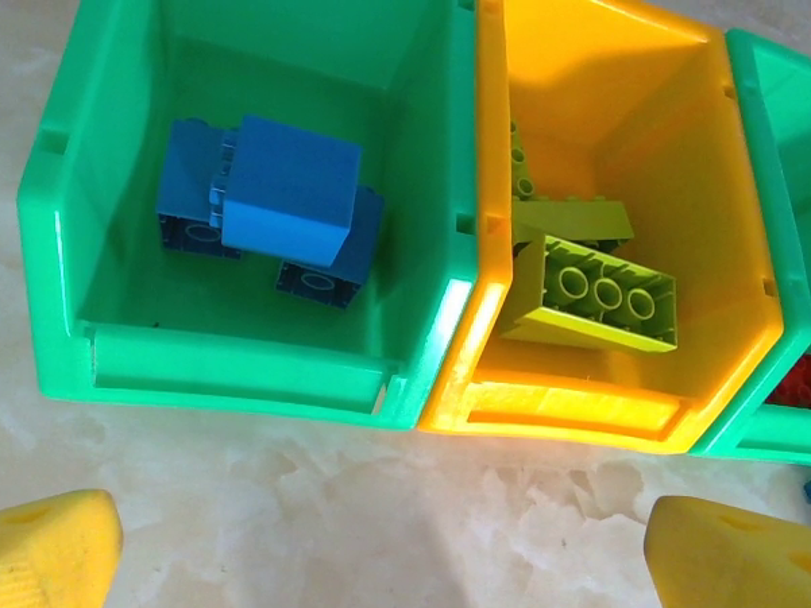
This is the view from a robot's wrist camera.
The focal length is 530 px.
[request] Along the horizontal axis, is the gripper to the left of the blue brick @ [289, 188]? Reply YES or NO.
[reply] NO.
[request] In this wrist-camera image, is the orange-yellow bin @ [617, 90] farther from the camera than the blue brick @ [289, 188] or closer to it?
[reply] farther
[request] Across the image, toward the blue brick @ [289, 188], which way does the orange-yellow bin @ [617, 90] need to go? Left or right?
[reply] left
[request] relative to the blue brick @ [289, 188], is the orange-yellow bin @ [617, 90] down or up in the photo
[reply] up
